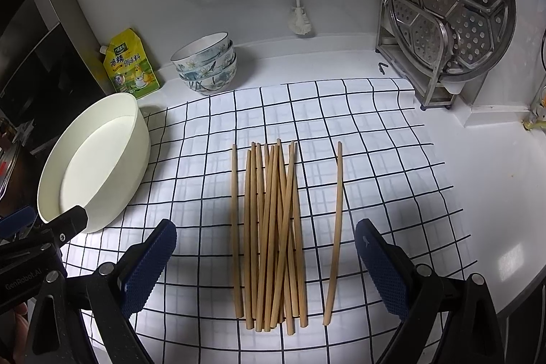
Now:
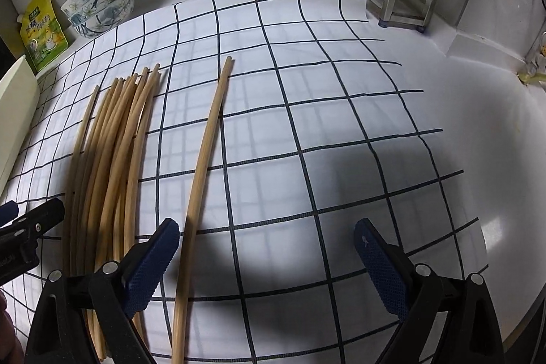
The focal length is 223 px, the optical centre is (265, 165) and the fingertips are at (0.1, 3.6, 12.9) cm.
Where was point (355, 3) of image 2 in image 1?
[407, 96]
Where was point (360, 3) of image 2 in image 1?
[410, 95]
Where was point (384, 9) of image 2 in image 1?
[425, 98]
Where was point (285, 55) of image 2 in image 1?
[370, 141]
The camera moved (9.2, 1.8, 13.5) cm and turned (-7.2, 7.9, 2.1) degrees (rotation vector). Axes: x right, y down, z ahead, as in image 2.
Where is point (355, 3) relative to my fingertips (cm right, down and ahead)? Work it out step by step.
Same point in image 1: (407, 96)
Lens distortion: too large to triangulate
Estimated depth: about 18.9 cm
Right of the camera: about 10.2 cm
Down from the camera: about -18.6 cm
Offset = (right, down, depth) - fingertips = (10.2, -18.6, 18.9) - (0.1, 3.6, 12.9) = (10.1, -22.2, 6.0) cm
Between the fingers? no
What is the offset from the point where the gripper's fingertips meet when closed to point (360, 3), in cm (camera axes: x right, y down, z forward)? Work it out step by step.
Same point in image 1: (410, 95)
Lens distortion: too large to triangulate
Estimated depth: about 18.8 cm
Right of the camera: about 10.9 cm
Down from the camera: about -18.7 cm
Offset = (right, down, depth) - fingertips = (10.9, -18.7, 18.8) - (0.1, 3.6, 12.9) = (10.8, -22.3, 5.9) cm
Between the fingers? no
